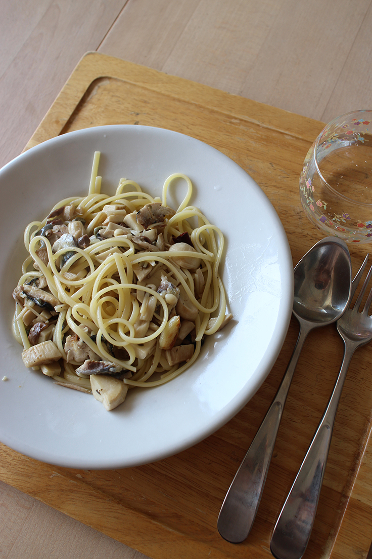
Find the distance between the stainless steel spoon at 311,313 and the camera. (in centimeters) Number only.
29.9
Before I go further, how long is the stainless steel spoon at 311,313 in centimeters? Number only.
18.5
